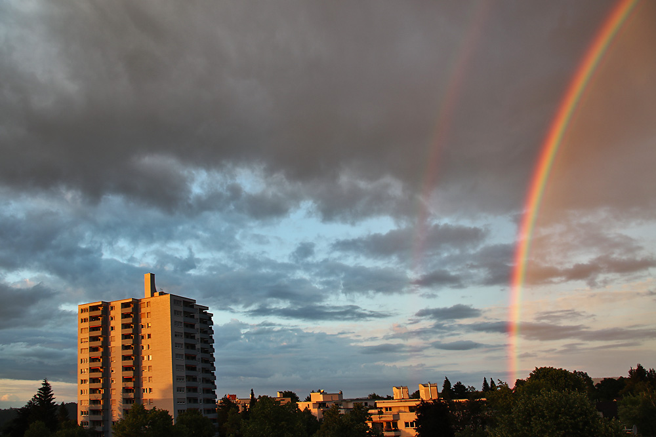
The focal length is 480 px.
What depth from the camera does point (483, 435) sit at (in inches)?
2968

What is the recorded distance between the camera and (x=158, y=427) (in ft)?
224

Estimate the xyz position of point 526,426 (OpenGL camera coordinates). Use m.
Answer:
(16.95, -17.77, -41.00)

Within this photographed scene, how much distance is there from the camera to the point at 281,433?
195 feet

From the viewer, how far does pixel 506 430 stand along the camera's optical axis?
42312 mm

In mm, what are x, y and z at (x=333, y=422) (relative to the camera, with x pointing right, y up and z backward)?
(754, -27579, -64875)

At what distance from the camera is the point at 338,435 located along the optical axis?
6347 centimetres

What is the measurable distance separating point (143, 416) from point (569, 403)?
55997mm

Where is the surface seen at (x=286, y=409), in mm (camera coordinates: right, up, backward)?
(-5352, -24609, -61656)

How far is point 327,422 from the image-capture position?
6519cm

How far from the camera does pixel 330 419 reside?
65375 millimetres

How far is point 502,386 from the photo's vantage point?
261ft

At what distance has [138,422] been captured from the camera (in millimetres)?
67500

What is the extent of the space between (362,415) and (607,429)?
35.5 meters

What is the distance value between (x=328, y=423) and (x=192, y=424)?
27243 millimetres

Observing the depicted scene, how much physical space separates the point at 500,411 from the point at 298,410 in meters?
30.5
